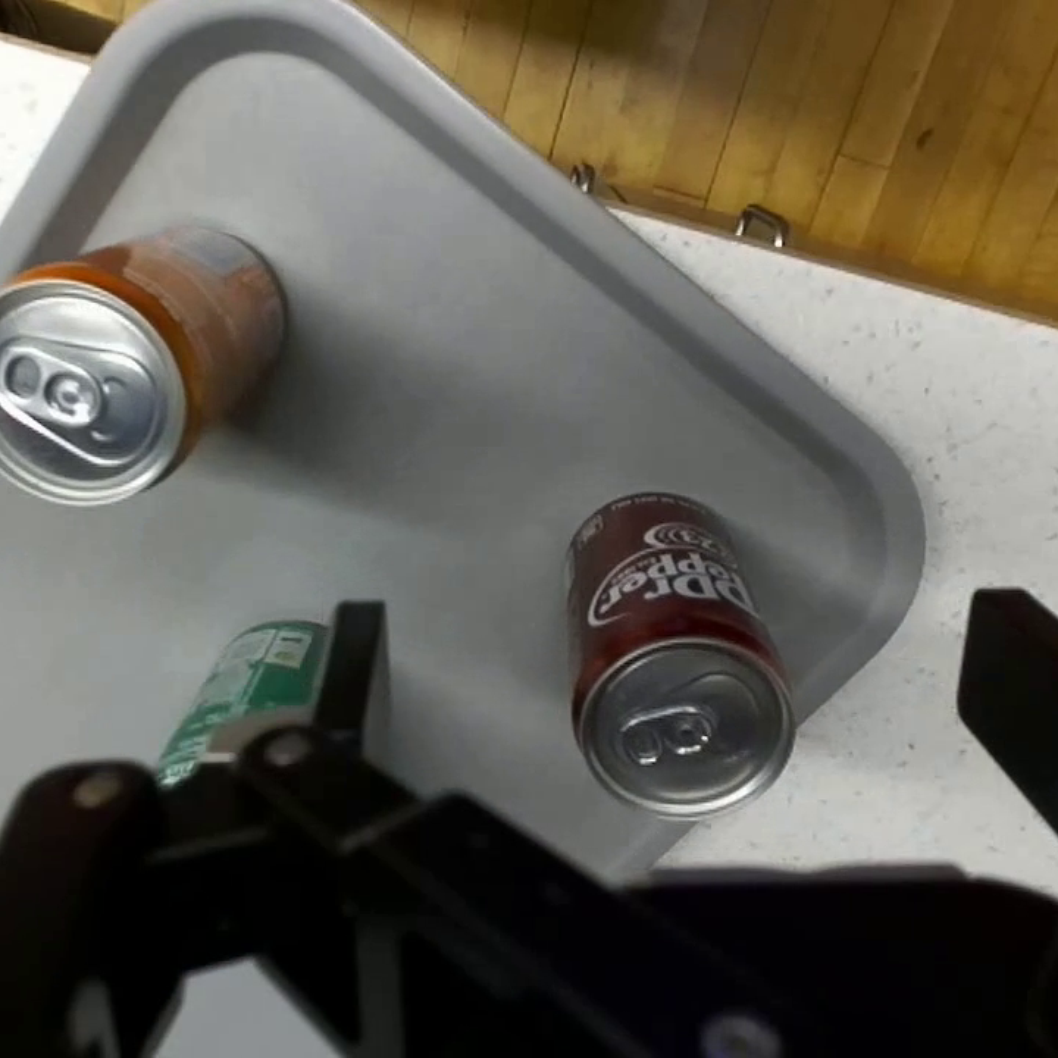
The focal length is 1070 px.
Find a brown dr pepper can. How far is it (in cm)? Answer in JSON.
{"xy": [663, 588], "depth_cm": 28.5}
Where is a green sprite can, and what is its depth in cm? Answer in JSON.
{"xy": [252, 682], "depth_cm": 33.6}
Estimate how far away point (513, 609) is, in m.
0.38
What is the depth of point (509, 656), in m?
0.39
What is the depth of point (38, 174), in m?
0.32
